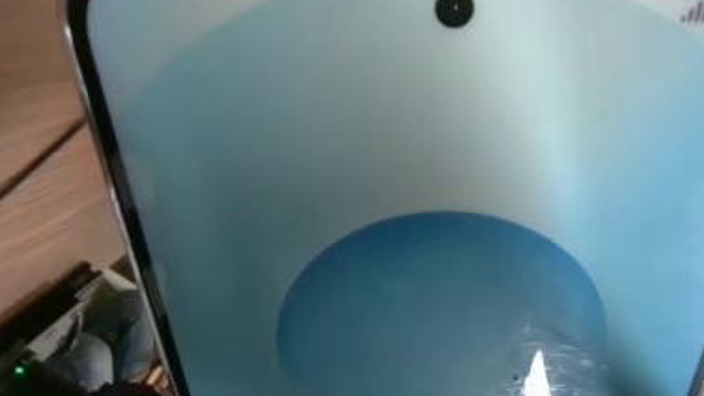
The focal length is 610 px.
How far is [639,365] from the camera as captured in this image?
0.067 m

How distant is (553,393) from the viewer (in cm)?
7.0

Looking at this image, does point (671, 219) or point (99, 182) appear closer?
point (671, 219)

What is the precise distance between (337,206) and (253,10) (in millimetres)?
20

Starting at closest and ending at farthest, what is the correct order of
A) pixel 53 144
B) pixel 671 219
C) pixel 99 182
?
pixel 671 219 < pixel 53 144 < pixel 99 182

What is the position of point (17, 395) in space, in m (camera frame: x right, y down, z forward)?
(-0.265, 0.158, 0.507)

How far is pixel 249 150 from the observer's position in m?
0.063

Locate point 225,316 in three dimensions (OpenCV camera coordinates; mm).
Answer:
(-15, 14, 72)

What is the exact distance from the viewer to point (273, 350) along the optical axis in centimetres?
7.3

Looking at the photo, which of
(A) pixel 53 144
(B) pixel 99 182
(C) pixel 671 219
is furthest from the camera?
(B) pixel 99 182

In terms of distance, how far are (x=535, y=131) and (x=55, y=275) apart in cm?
59.3

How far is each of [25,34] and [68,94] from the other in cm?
7.9

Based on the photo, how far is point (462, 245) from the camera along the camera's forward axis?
6.4 centimetres

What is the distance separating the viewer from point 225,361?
75mm

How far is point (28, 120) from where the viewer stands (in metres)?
0.362

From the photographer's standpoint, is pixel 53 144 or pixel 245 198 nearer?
pixel 245 198

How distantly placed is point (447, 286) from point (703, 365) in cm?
3.3

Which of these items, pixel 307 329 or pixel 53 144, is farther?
pixel 53 144

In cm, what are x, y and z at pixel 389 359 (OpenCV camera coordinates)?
(0.5, 1.9, 7.1)

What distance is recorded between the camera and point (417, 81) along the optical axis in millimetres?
58

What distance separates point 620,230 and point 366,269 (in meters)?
0.027

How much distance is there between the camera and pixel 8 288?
19.23 inches

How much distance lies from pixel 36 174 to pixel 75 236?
155 millimetres
